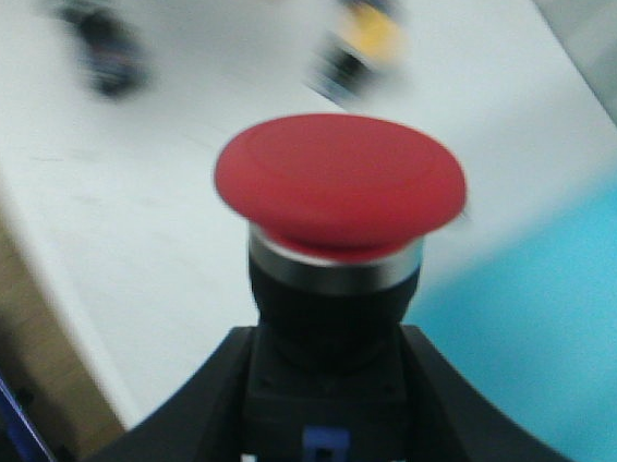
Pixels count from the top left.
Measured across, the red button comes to 41 millimeters.
